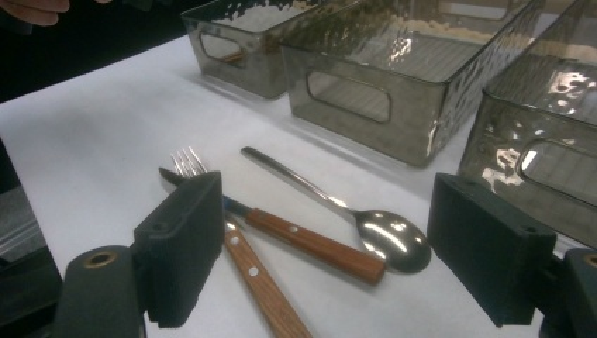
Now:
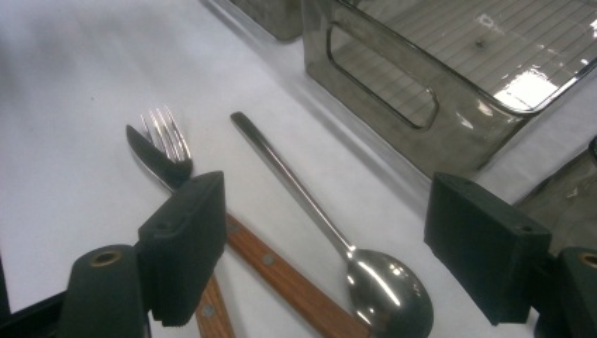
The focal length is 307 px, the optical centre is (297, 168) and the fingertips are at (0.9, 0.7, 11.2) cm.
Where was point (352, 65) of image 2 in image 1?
[328, 95]
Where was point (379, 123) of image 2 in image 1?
[355, 132]
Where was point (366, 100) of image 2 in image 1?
[343, 118]
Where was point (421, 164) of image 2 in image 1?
[394, 152]
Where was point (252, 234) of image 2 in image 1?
[276, 216]
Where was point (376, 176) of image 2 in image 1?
[363, 169]
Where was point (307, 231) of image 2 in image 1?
[318, 211]
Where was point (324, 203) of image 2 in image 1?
[327, 191]
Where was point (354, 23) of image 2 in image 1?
[323, 62]
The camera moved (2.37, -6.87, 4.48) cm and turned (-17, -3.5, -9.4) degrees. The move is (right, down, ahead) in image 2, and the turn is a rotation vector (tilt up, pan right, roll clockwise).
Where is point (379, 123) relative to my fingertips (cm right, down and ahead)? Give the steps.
Same point in image 1: (355, 132)
Lens distortion: small
Without the rotation = (355, 132) rotated by (17, 3.5, 9.4) degrees = (394, 45)
Disparity in y = 45 - 123 = -78 px
Pixels from centre = 45 - 168 = -123 px
Depth = (focal length * move down - pixels from centre * move ahead) / disparity = (307 * (-6.87) - (-123) * 4.48) / (-78) = (-2109.09 - (-551.04)) / (-78) = -1558.05 / (-78) = 20.0 cm
Right of the camera = (x - centre x) * depth / focal length = (379 - 297) * 20.0 / 307 = 5.3 cm
Down from the camera = (y - centre y) * depth / focal length = (123 - 168) * 20.0 / 307 = -2.9 cm
From the fingertips = (right, down, depth) - fingertips = (5.3, -2.9, 20.0) - (0.9, 0.7, 11.2) = (4.4, -3.6, 8.8) cm
If I closed now, would that point be between the fingertips? no
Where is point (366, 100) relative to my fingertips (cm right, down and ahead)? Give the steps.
Same point in image 1: (343, 118)
Lens distortion: small
Without the rotation = (343, 118) rotated by (17, 3.5, 9.4) degrees = (384, 27)
Disparity in y = 27 - 100 = -73 px
Pixels from centre = 27 - 168 = -141 px
Depth = (focal length * move down - pixels from centre * move ahead) / disparity = (307 * (-6.87) - (-141) * 4.48) / (-73) = (-2109.09 - (-631.68)) / (-73) = -1477.41 / (-73) = 20.2 cm
Right of the camera = (x - centre x) * depth / focal length = (366 - 297) * 20.2 / 307 = 4.5 cm
Down from the camera = (y - centre y) * depth / focal length = (100 - 168) * 20.2 / 307 = -4.5 cm
From the fingertips = (right, down, depth) - fingertips = (4.5, -4.5, 20.2) - (0.9, 0.7, 11.2) = (3.6, -5.2, 9.0) cm
If I closed now, would that point be between the fingertips? no
